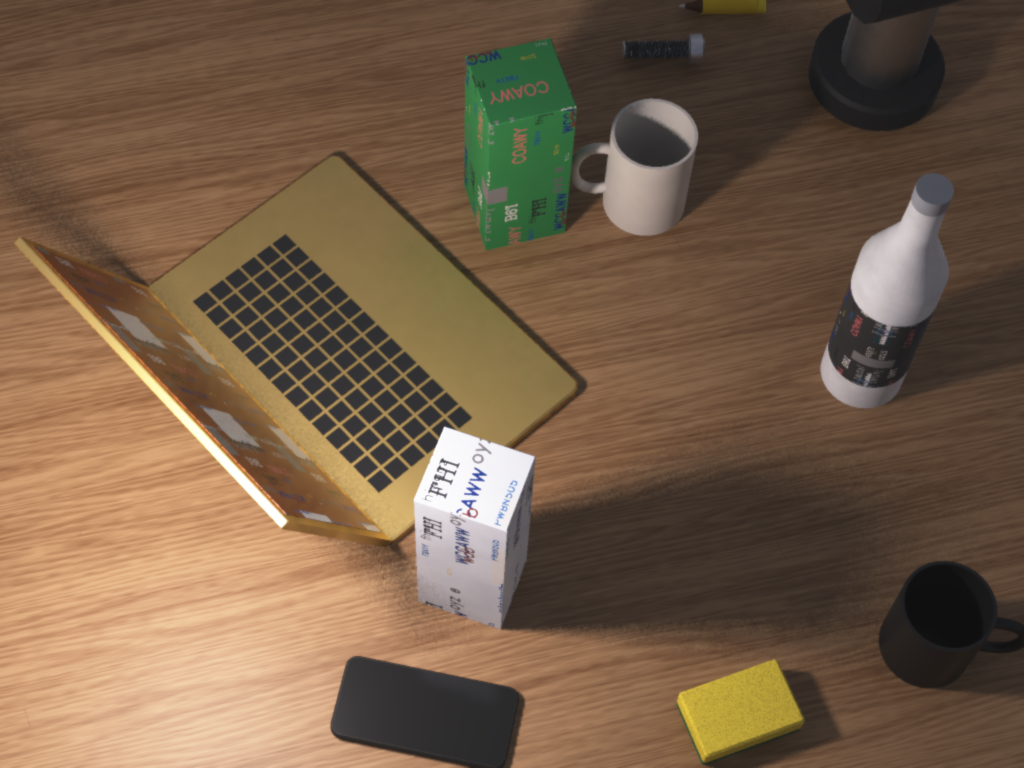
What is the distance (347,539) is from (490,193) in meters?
0.358

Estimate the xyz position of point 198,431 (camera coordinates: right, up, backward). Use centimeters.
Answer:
(-24.6, -3.7, -148.0)

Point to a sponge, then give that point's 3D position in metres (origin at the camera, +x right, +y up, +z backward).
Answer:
[739,711], at (0.189, -0.272, -1.566)

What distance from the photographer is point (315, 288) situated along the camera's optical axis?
1762 mm

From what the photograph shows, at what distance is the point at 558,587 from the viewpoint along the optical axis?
1.640m

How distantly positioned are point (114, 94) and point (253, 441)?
489 millimetres

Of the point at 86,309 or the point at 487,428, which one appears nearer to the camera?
the point at 86,309

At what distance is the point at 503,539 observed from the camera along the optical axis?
4.763 feet

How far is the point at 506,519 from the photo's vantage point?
1.441 metres

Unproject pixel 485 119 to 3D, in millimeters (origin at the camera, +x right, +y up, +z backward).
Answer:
(-23, 229, -1637)

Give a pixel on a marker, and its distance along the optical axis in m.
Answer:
(727, 6), 1.933 m

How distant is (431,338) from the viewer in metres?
1.741

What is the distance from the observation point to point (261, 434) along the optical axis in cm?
161.0

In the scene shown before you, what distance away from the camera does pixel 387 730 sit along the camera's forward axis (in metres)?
1.567

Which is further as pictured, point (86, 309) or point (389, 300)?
point (389, 300)

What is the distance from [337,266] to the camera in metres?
1.774

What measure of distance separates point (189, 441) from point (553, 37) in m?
0.572

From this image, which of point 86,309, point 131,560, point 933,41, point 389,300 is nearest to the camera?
point 86,309

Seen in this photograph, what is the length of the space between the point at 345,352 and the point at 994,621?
2.033ft
